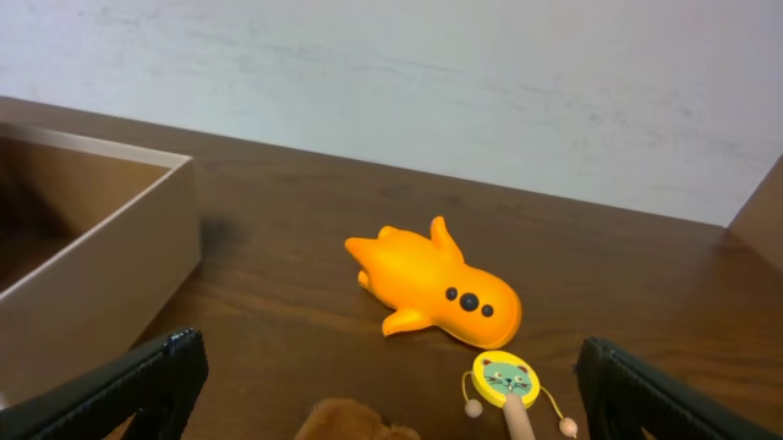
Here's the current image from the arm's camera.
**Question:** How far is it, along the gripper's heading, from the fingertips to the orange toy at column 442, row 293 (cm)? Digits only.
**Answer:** 18.0

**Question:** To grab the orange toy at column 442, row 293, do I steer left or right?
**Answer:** right

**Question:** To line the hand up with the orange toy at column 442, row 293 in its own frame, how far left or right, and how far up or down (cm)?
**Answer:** 4.0 to the right; 10.7 down

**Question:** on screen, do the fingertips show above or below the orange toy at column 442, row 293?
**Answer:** below

